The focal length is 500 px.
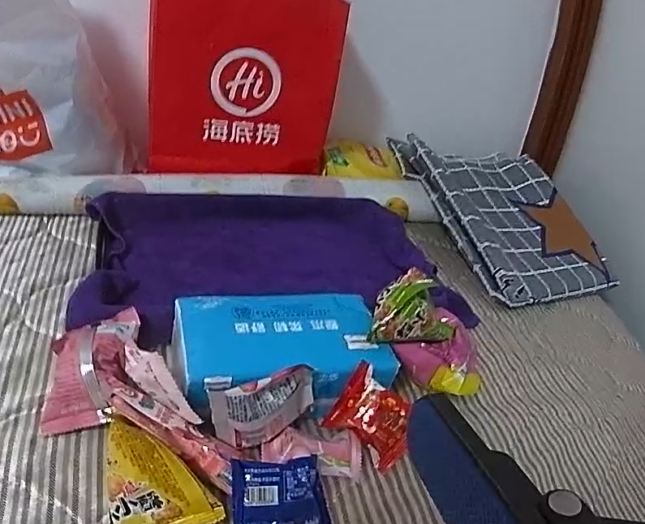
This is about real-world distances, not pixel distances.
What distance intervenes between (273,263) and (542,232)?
0.409 metres

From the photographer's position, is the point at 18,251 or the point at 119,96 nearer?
the point at 18,251

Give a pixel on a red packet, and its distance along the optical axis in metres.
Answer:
(371, 414), 0.330 metres

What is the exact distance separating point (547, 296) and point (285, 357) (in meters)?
0.379

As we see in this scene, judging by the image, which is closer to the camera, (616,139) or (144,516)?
(144,516)

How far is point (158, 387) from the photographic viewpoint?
29.6 centimetres

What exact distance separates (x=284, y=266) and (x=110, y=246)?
180 mm

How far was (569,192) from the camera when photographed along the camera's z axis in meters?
0.824

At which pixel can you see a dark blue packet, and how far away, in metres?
(278, 495), 0.279 metres

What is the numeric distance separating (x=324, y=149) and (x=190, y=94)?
0.218m

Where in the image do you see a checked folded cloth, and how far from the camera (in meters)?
(501, 219), 0.674 meters

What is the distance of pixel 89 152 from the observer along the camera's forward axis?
20.56 inches

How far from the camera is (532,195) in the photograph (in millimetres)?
736

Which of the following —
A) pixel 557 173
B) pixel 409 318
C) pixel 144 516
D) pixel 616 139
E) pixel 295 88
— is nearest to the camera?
pixel 144 516

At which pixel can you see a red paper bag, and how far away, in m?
(246, 73), 0.552 m

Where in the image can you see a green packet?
(408, 312)

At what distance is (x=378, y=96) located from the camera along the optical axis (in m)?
0.740

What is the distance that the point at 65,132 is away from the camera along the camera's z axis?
0.485 meters

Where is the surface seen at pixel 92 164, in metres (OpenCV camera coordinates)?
(-0.265, -0.116, 0.530)

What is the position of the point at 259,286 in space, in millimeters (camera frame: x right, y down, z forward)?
(-61, 24, 482)

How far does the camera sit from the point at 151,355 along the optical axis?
31.9cm

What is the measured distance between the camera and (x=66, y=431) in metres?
0.292

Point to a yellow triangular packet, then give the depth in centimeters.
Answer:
(148, 491), 24.6 centimeters
